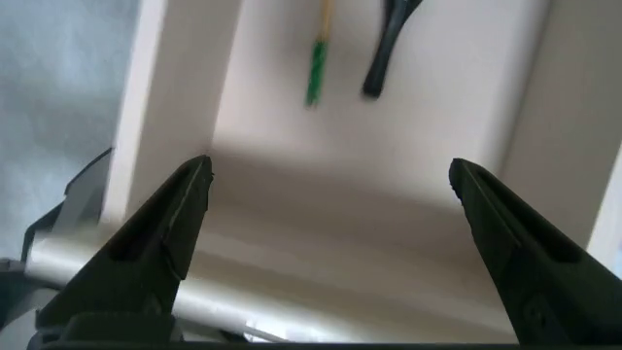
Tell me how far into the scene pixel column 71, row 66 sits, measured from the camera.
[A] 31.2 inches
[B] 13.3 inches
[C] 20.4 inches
A
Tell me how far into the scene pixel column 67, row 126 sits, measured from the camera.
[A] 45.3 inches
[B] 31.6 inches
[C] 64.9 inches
B
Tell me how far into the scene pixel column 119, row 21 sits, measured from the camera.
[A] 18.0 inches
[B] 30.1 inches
B
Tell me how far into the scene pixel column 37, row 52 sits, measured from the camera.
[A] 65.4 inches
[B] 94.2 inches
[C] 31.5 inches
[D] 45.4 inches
C
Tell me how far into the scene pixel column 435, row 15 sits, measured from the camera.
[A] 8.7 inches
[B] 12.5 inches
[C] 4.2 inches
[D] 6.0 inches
B
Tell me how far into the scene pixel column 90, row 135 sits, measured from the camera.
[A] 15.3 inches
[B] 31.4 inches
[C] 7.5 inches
B
